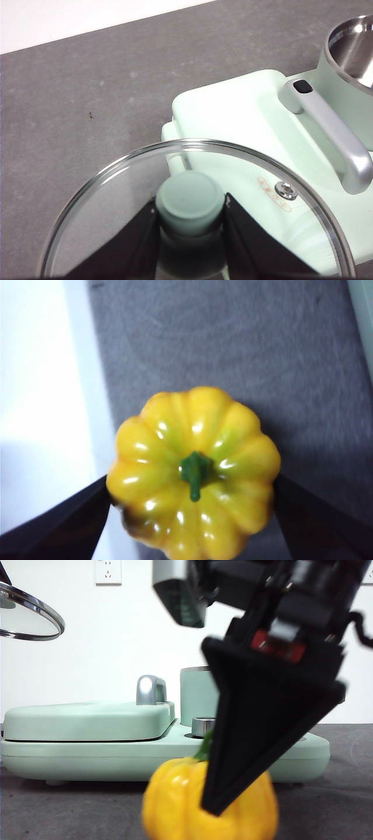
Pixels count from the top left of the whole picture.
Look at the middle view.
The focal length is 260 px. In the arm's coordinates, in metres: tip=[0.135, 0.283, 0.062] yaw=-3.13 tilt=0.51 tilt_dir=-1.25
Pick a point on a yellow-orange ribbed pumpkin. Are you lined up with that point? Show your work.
Yellow-orange ribbed pumpkin: at (192, 473)
Spot straight below the gripper: (193, 482)
Gap right in the image ≈ 0.003 m
Gap up in the image ≈ 0.007 m
Image right, in the arm's axes = (cos(yaw), sin(yaw)) = (cos(-3.13), sin(-3.13)) = (-1.000, -0.012)
Image up, in the arm's axes = (-sin(yaw), cos(yaw)) = (0.012, -1.000)
Move = gap right * image right + gap up * image up = 0.003 * (-1.000, -0.012) + 0.007 * (0.012, -1.000) = (-0.003, -0.007) m
Target = tip + move = (0.135, 0.283) + (-0.003, -0.007) = (0.132, 0.276) m
Distance to move = sqrt((-0.003)^2 + (-0.007)^2) = 0.008 m
Lined up (within 0.02 m)? 0.008 < 0.02, so yes
